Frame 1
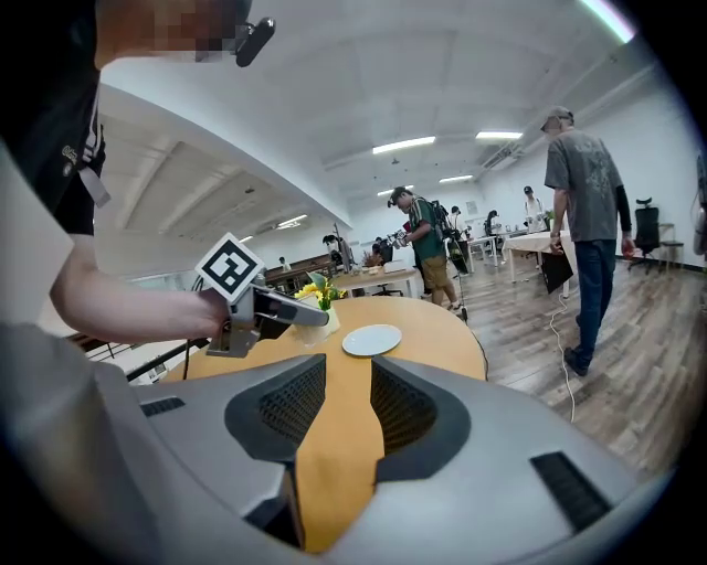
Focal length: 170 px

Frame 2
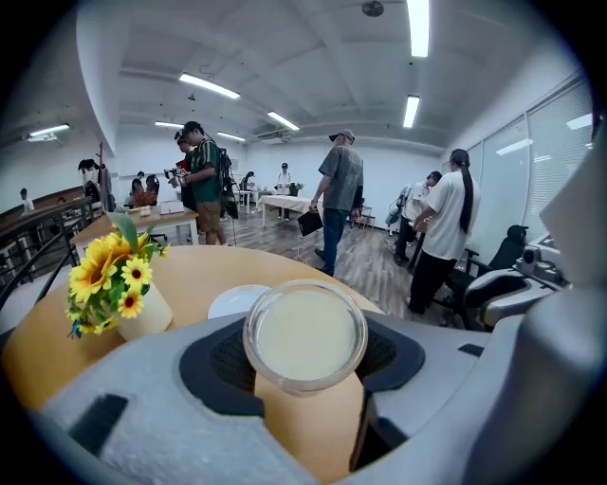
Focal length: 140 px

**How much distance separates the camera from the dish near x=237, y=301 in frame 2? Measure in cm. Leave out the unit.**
27

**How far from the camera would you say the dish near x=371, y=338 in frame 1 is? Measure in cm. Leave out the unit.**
43

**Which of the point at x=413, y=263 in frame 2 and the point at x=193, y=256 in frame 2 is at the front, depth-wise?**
point at x=193, y=256 in frame 2

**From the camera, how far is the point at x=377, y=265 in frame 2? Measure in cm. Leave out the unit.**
212

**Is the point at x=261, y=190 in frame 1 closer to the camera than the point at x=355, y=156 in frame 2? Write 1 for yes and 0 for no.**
0

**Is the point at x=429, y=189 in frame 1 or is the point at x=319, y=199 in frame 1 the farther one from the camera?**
point at x=429, y=189 in frame 1

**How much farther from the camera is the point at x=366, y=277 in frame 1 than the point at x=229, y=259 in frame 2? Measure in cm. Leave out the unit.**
127

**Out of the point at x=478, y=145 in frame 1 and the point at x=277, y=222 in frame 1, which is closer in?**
point at x=478, y=145 in frame 1

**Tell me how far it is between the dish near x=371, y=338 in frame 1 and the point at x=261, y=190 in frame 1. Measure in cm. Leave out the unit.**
507

